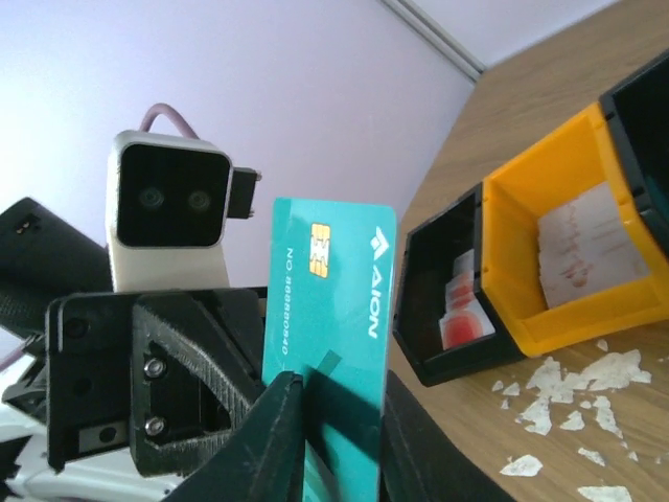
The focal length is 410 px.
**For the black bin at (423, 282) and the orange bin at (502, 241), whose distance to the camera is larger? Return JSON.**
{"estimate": "black bin"}

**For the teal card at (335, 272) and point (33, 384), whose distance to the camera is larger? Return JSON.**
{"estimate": "point (33, 384)"}

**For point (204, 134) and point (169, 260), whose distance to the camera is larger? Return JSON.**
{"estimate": "point (204, 134)"}

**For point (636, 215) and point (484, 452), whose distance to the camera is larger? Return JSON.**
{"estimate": "point (484, 452)"}

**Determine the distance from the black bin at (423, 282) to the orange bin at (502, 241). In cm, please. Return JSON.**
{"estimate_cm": 11.2}

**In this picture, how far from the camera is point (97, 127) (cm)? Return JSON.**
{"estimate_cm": 62.5}

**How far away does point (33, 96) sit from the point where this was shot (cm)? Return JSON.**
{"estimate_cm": 59.4}

